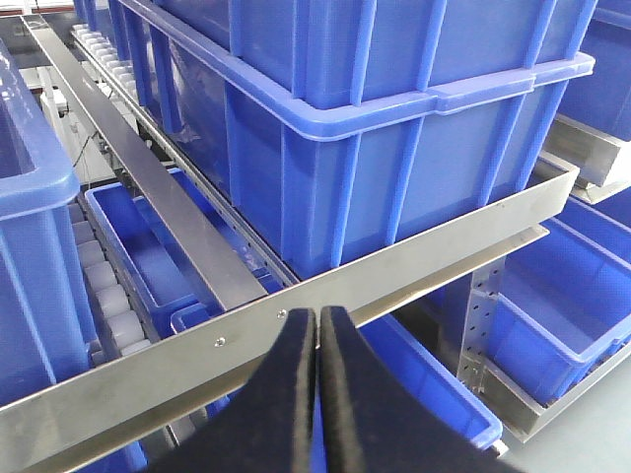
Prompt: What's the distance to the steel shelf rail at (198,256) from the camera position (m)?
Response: I'd say 0.437 meters.

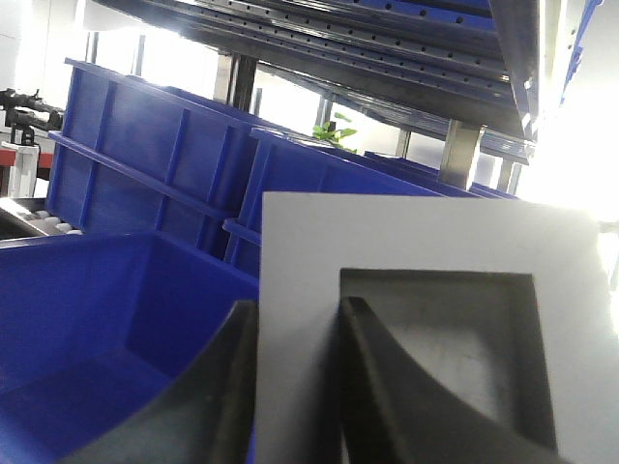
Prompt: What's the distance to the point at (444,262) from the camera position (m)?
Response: I'd say 0.126 meters.

